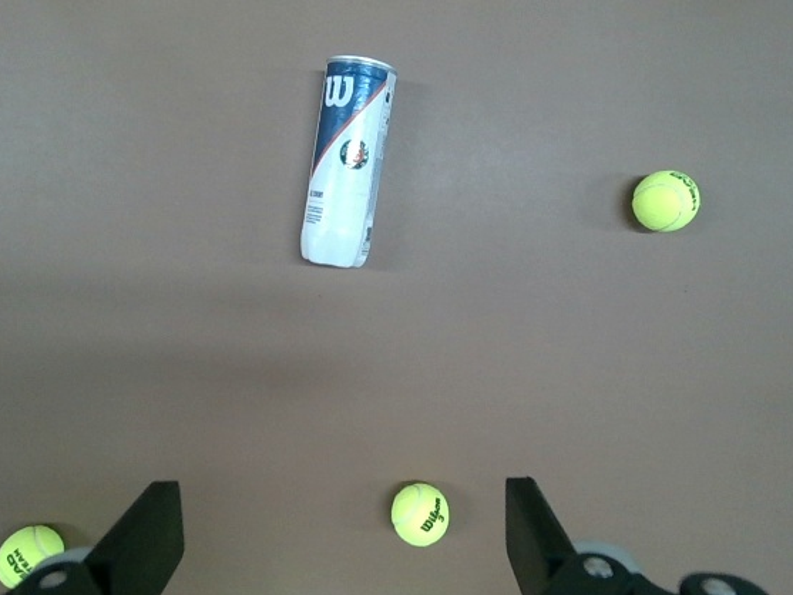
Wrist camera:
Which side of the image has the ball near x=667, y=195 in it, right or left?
Right.
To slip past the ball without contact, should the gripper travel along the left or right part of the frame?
Left.
